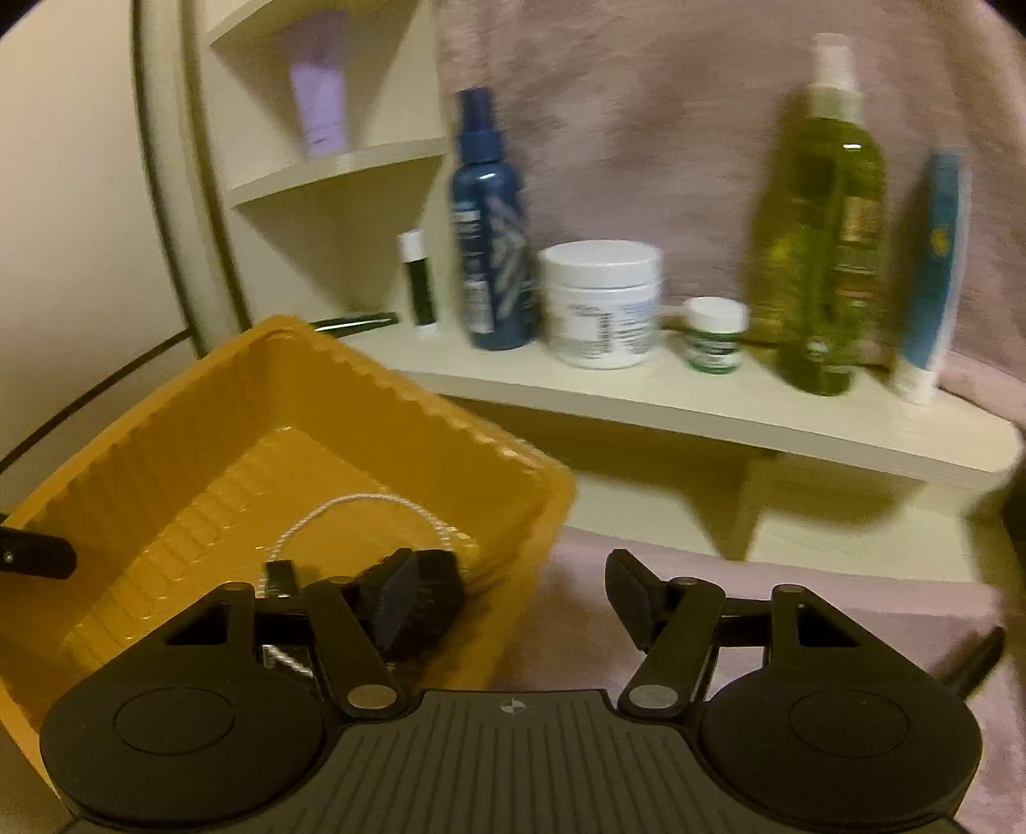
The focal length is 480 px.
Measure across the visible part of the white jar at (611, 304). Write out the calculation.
True span ≈ 5.9 cm
Endpoints: (544, 304), (658, 304)
Span in the image = 658 − 544 = 114 px
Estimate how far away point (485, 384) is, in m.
0.256
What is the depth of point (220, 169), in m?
0.244
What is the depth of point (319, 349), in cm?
26.3
